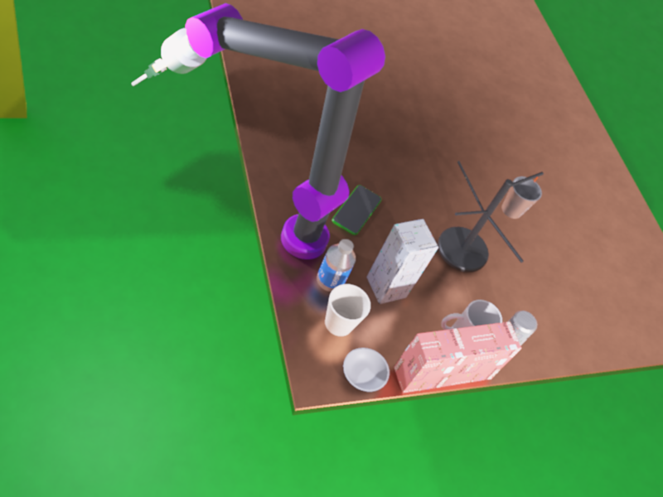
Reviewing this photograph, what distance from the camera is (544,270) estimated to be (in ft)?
5.910

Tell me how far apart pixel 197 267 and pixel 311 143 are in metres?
0.892

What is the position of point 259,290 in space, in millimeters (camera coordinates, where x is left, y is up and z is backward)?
(251, -147, -2577)

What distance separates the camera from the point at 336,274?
1556 millimetres

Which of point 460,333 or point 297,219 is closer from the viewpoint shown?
point 460,333

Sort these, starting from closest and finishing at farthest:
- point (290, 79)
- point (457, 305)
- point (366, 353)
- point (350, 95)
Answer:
point (350, 95), point (366, 353), point (457, 305), point (290, 79)

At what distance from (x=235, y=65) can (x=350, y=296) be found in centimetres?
76.5

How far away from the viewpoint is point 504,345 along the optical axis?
4.795 ft

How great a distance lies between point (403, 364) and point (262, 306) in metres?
1.112

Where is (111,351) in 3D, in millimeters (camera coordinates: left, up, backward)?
(693, -325, -2316)

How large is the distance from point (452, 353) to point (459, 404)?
3.807 ft

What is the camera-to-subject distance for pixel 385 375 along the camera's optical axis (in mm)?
1507

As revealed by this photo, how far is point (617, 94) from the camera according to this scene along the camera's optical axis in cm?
376.6

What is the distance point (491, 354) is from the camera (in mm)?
1458

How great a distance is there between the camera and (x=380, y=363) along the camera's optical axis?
152.5cm

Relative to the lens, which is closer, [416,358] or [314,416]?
[416,358]

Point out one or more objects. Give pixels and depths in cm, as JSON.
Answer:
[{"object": "cup", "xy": [520, 198], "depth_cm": 158.8}, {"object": "phone", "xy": [356, 209], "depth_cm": 175.3}]

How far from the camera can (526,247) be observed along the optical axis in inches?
72.08
